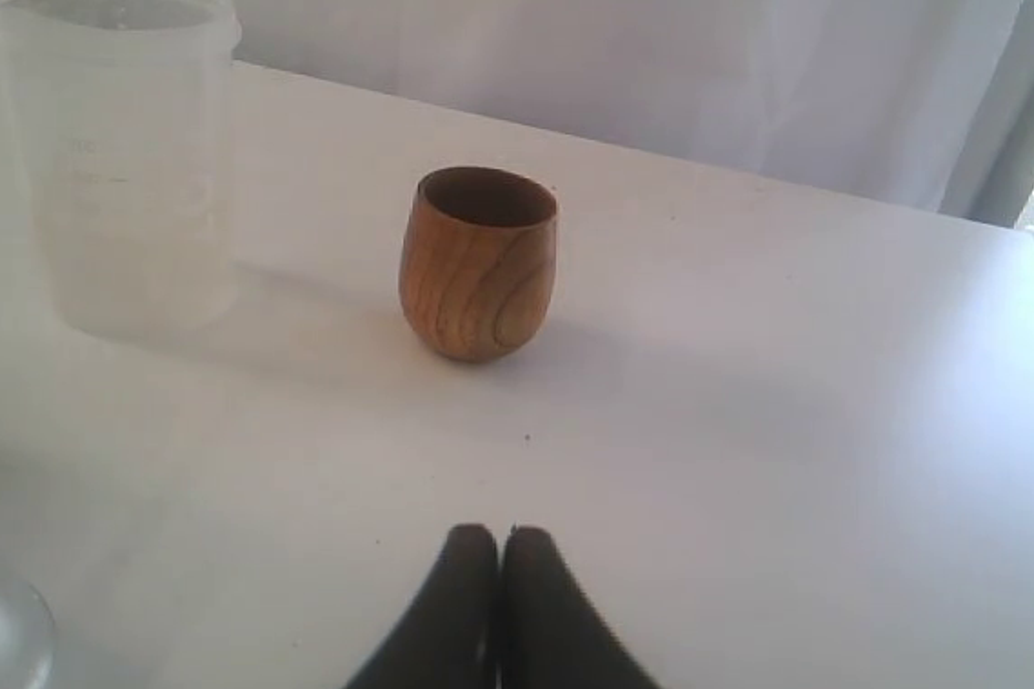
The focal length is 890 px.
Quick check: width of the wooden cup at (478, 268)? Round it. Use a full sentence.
The width of the wooden cup at (478, 268) is 0.07 m.

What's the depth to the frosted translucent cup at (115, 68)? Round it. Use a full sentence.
The frosted translucent cup at (115, 68) is at a depth of 0.35 m.

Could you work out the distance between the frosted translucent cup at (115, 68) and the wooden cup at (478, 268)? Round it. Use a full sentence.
The estimated distance from the wooden cup at (478, 268) to the frosted translucent cup at (115, 68) is 0.16 m.

